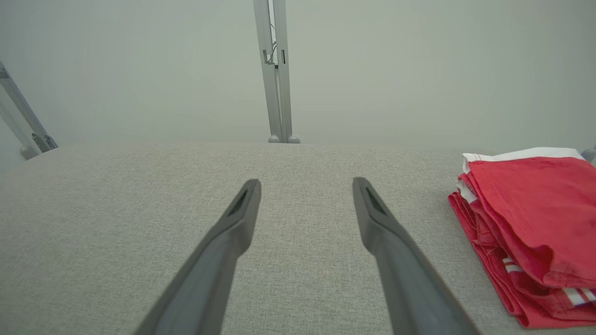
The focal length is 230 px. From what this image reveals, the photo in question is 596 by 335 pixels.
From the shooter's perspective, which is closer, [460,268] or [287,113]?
[460,268]

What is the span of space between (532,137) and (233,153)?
2.852 ft

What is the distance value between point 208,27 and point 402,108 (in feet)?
1.965

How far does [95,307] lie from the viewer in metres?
0.213

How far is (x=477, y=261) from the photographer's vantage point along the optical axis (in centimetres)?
23.6

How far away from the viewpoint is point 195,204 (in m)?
0.317

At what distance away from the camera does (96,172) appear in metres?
0.402

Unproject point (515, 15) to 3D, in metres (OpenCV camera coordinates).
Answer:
(0.520, -0.361, 0.511)

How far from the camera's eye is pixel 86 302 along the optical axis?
8.52 inches

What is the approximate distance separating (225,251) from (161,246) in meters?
0.242

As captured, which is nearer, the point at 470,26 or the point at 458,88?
the point at 470,26

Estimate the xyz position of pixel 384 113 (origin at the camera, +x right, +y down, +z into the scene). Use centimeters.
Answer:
(26.4, -16.1, 69.1)

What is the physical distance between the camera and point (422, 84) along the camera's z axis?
63.1 cm

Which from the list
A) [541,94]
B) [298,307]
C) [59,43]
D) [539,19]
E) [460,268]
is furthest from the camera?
[59,43]

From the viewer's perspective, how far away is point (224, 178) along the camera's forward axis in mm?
365

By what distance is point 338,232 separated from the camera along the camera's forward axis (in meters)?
0.270

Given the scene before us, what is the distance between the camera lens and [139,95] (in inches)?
30.32

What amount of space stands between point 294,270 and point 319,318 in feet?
0.163

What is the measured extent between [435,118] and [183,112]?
81.0 cm

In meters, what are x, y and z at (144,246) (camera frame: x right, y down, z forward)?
(-0.177, 0.093, 0.263)

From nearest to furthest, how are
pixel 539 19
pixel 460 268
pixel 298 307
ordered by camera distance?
1. pixel 298 307
2. pixel 460 268
3. pixel 539 19

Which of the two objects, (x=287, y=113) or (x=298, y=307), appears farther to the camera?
(x=287, y=113)

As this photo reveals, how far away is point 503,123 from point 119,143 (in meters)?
1.026
